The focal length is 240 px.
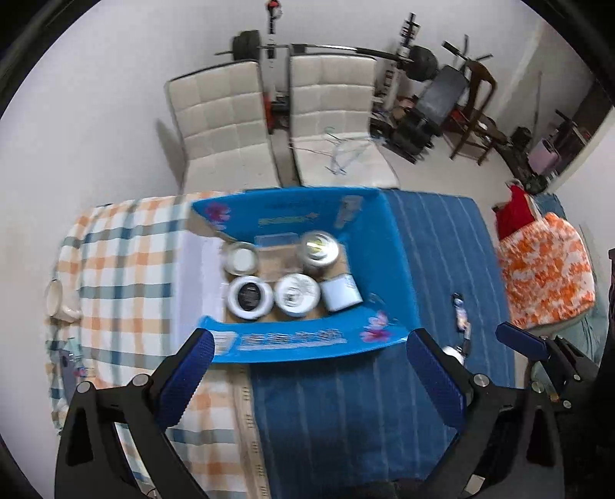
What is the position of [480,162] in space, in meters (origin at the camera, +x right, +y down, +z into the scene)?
(1.639, -0.941, 1.673)

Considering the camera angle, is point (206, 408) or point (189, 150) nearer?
point (206, 408)

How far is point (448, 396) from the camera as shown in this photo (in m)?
0.07

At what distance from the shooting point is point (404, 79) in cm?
154.7

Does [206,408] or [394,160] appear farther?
[394,160]

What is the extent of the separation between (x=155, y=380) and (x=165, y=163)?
1.25 metres

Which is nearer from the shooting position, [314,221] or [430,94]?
[314,221]

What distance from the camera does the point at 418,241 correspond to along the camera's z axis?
1.541 feet

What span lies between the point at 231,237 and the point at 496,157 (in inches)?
112.94

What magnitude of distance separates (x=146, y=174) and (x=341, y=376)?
107.7cm

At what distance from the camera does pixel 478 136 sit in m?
1.90

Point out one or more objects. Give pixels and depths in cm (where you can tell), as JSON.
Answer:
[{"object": "white-lidded tub", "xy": [297, 295], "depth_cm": 37.4}, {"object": "plaid cloth", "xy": [126, 264], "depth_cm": 41.0}, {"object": "small white cup", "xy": [63, 303]}, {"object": "blue box", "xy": [388, 264], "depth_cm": 35.0}, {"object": "taller shiny can", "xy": [319, 247], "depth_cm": 38.6}, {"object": "blue striped cloth", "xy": [434, 230], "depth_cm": 48.4}]

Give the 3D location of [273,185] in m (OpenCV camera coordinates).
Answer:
(-0.140, -0.293, 0.875)

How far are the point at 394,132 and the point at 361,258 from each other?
1550mm

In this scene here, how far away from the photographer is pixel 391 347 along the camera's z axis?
382mm

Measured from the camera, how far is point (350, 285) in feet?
1.26

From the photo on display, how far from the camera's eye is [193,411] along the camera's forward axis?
0.32 meters

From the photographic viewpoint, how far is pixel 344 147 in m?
0.99
